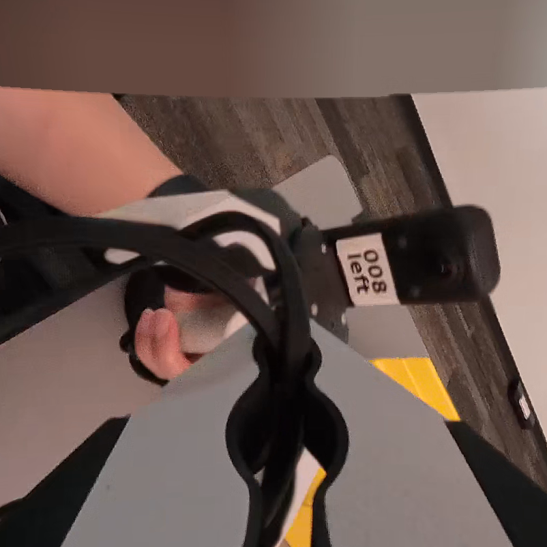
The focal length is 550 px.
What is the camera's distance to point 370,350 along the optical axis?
0.656 metres

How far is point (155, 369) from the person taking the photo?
0.935 feet

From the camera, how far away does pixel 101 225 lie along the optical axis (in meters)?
0.113

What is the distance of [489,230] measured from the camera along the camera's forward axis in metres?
0.257

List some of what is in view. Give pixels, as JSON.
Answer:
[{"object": "looped black rubbery cable", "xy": [289, 389]}]

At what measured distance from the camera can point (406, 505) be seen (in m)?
0.074
